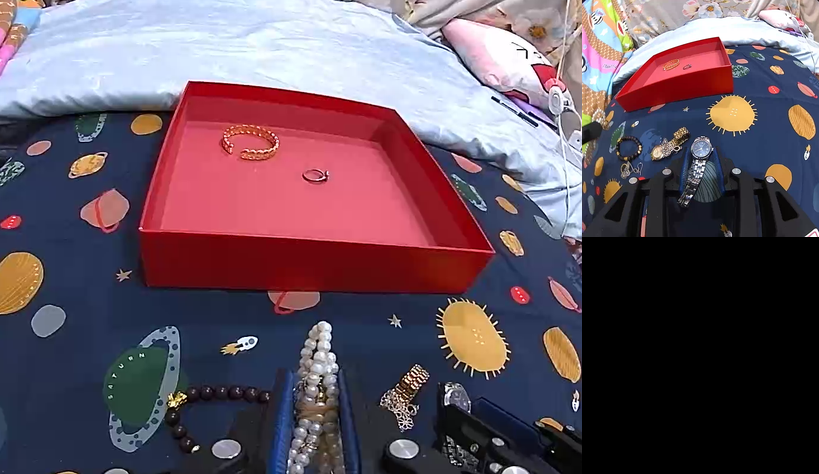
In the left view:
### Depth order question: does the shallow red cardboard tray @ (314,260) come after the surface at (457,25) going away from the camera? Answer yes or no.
No.

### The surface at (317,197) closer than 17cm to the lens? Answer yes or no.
No.

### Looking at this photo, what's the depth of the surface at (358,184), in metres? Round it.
That's 0.36m.

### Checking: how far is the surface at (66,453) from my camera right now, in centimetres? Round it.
Estimated at 14cm.

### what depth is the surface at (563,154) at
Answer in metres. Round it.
0.61m from the camera.

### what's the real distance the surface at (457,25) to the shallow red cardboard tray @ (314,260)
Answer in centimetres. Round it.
About 115cm, straight-line.

